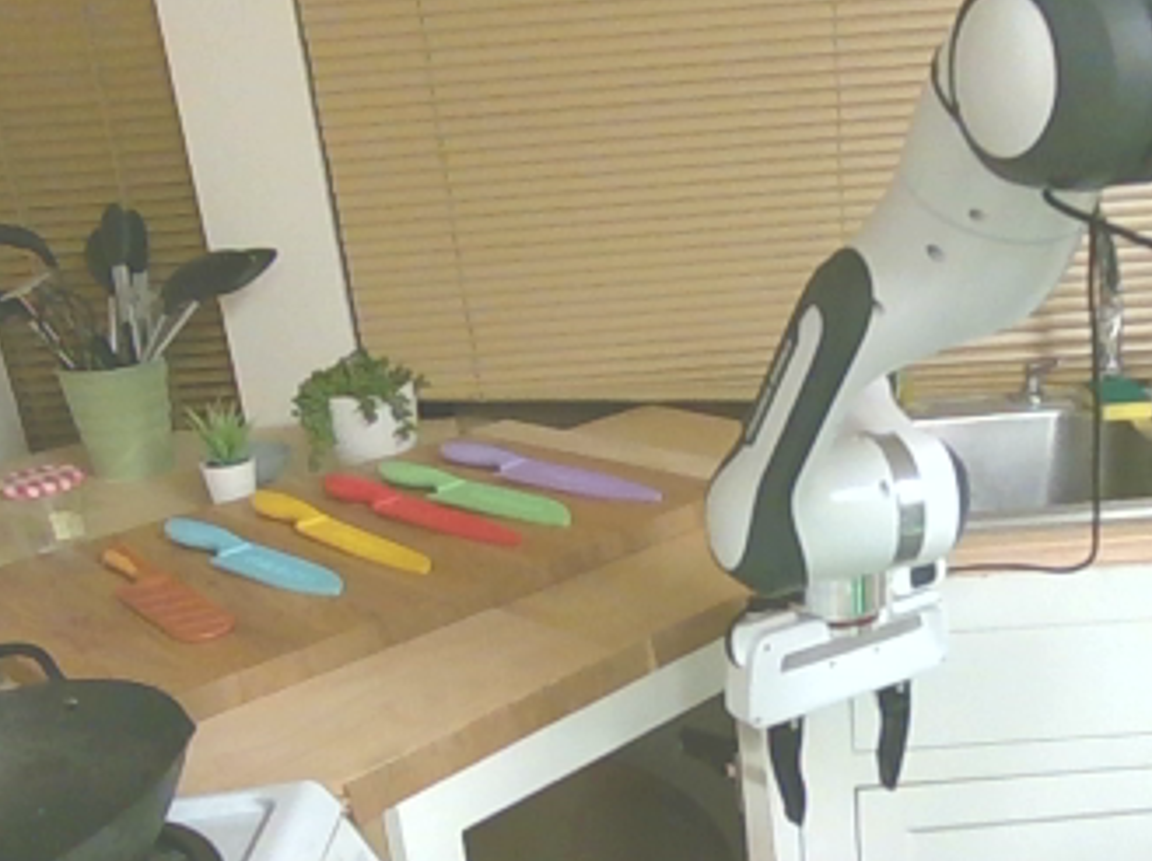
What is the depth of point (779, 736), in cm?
107.8
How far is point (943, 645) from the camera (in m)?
1.126
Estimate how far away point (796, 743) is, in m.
1.074
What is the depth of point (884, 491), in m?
0.914
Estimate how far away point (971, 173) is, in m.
0.711
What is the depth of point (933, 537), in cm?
93.4
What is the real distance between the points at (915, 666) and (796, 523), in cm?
27.2
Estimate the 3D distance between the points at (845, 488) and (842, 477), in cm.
0.8
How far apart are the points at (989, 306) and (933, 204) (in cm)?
6.8
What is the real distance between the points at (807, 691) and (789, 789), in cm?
9.2
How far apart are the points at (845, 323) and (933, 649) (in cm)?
40.3
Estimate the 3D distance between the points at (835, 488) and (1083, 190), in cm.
25.9
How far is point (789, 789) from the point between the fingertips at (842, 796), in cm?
5.5
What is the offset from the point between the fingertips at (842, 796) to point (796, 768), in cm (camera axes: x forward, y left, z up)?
-5.1, 3.9, 2.9
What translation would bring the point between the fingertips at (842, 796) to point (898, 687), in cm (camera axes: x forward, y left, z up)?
-1.0, -4.4, 8.9
